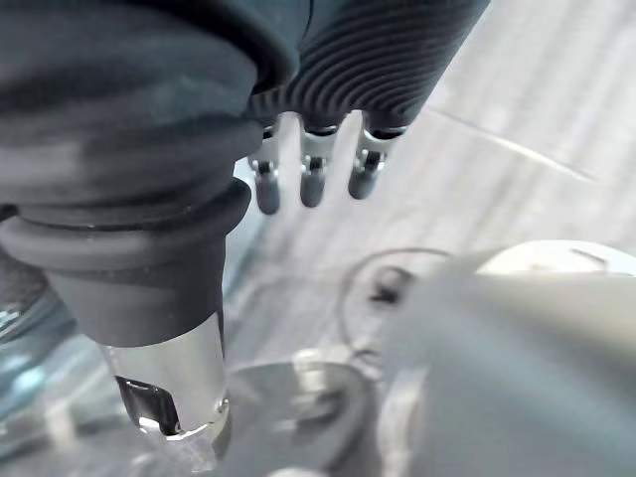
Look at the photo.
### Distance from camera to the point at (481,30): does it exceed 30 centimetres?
yep

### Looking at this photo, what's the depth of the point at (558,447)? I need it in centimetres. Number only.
13.7

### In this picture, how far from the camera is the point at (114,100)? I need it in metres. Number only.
0.040

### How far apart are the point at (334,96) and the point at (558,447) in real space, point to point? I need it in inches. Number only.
7.2

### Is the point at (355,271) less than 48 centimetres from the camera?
nope

